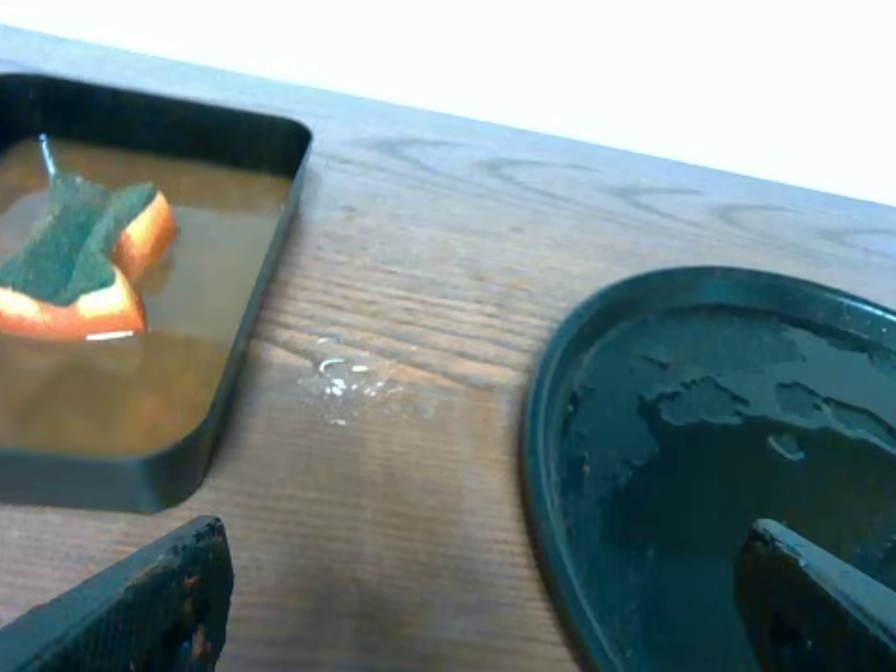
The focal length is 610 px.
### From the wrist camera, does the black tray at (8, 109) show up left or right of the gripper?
left

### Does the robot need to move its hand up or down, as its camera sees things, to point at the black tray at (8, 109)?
up

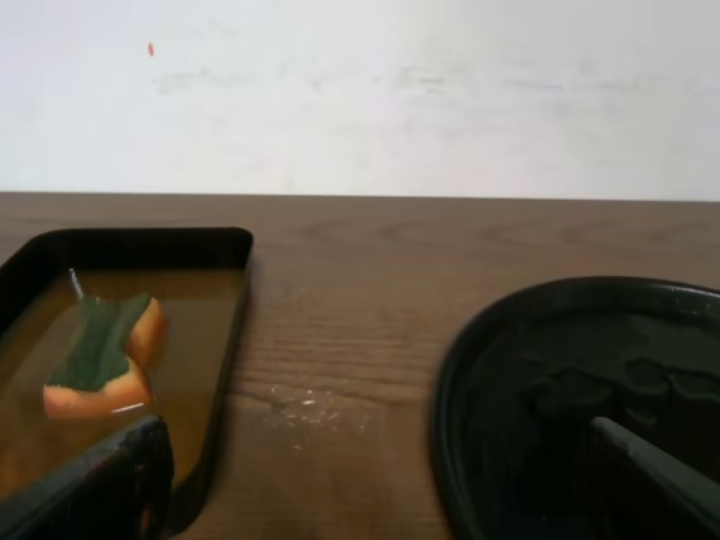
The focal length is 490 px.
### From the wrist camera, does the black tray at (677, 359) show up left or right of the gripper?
right

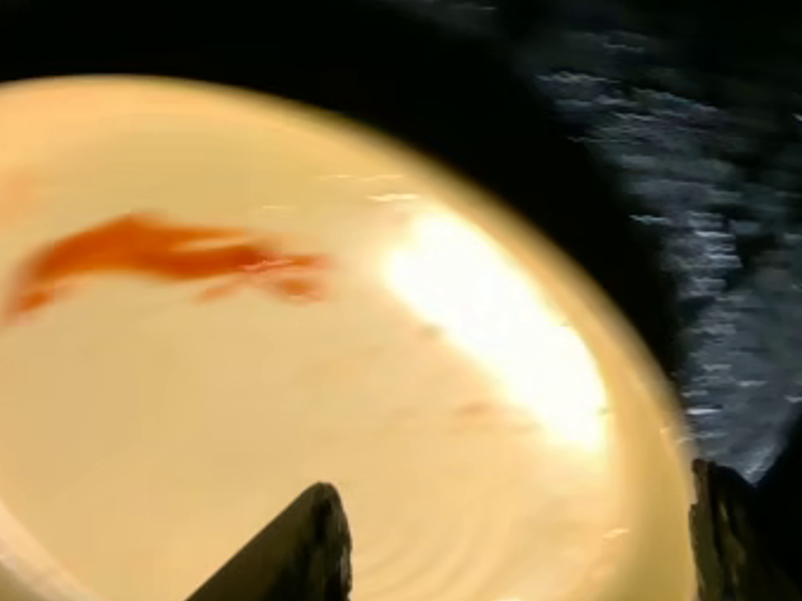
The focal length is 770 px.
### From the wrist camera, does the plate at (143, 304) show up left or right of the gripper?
left

